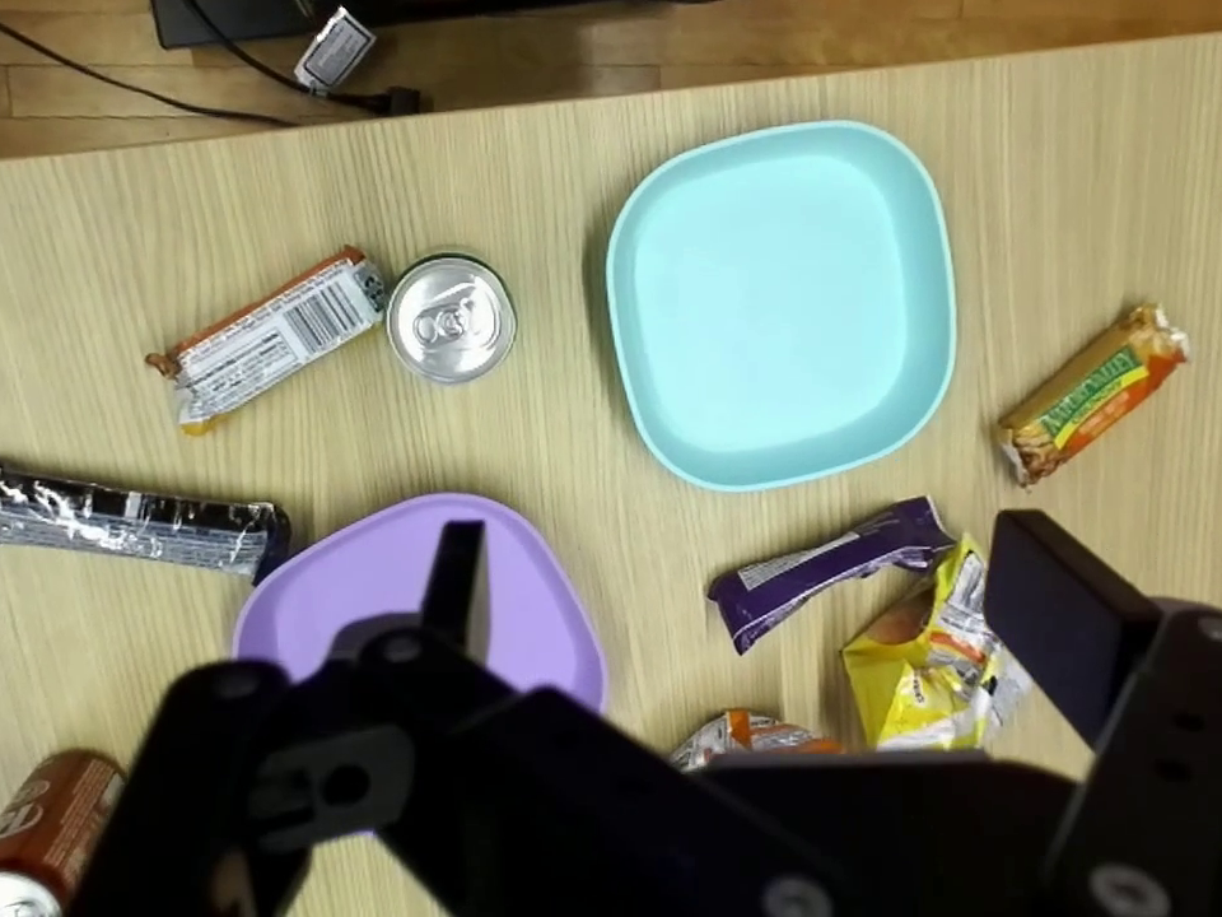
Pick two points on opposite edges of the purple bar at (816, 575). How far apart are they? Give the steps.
True size ~ 14.0 cm
Edges: (722, 618), (938, 521)
Size in the image = sqrt((938 - 722)**2 + (618 - 521)**2) = 237 px
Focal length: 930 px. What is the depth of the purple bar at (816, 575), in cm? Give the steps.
Distance = focal length * true size / size in the image = 930 * 14.0 / 237 = 54.9 cm
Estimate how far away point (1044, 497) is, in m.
0.568
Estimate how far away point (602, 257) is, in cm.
50.0
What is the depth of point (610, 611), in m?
0.546
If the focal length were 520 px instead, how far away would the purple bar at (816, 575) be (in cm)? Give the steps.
Distance = focal length * true size / size in the image = 520 * 14.0 / 237 = 30.7 cm
